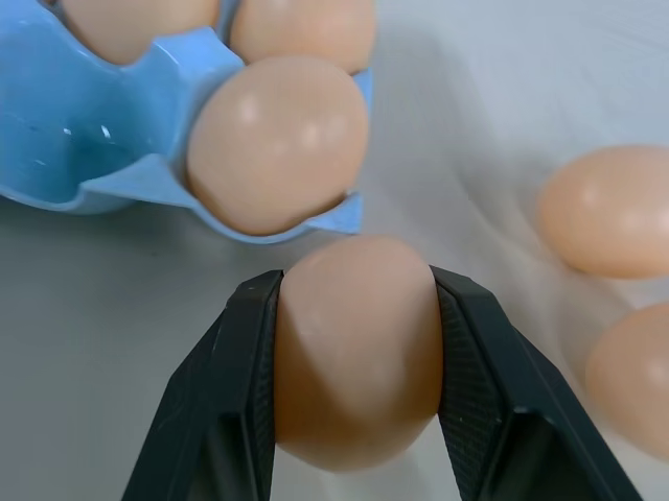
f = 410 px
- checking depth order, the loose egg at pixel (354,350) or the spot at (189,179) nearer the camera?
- The loose egg at pixel (354,350)
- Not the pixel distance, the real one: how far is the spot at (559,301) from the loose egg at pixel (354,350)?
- 8.8 centimeters
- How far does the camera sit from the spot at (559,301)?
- 12.8 centimeters
